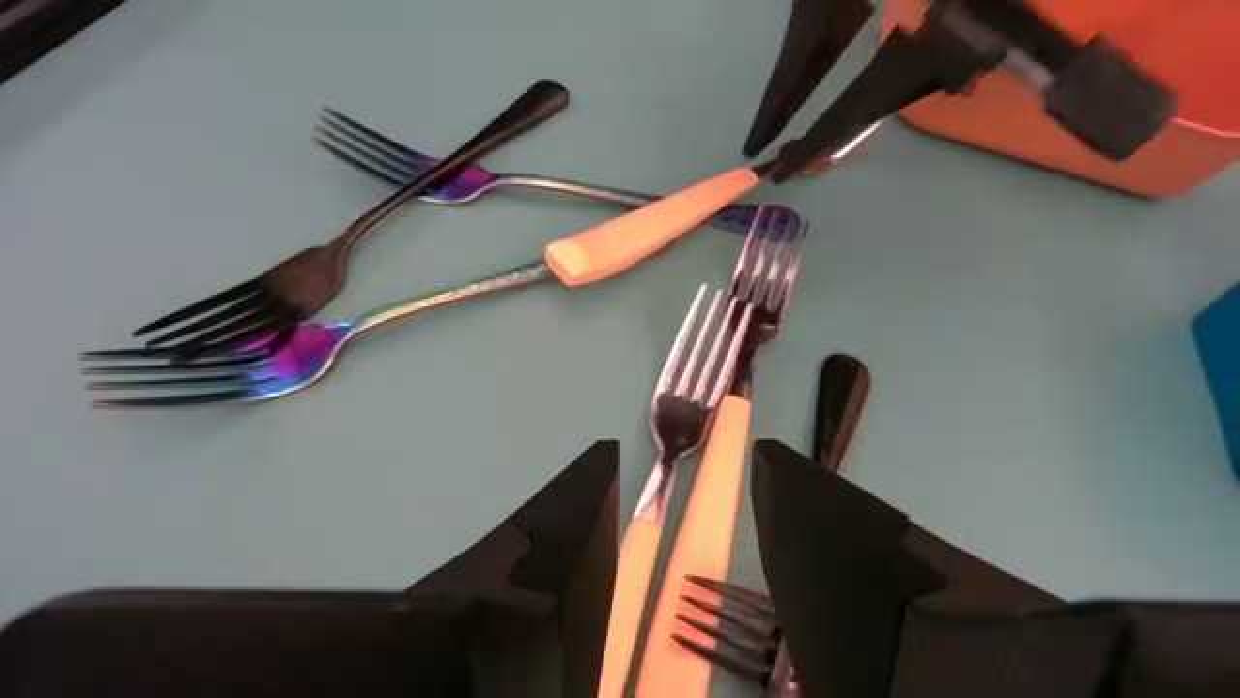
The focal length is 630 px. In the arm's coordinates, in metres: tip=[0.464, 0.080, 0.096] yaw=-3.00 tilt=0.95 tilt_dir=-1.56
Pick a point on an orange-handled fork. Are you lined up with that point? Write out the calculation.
Orange-handled fork: pixel (650, 229)
Going straight down, the gripper lands at: (603, 596)
Error right in the picture ≈ 0.013 m
Error up in the picture ≈ 0.136 m
Picture right, in the arm's axes = (cos(yaw), sin(yaw)) = (cos(-3.00), sin(-3.00)) = (-0.990, -0.141)
Picture up, in the arm's axes = (-sin(yaw), cos(yaw)) = (0.141, -0.990)
Move = error right × picture right + error up × picture up = 0.013 × (-0.990, -0.141) + 0.136 × (0.141, -0.990) = (0.006, -0.136) m
Target = tip + move = (0.464, 0.080) + (0.006, -0.136) = (0.470, -0.056) m
Length of the move = √(0.006² + (-0.136)²) = 0.136 m
Lined up (within 0.02 m)? 0.136 ≥ 0.02, so no
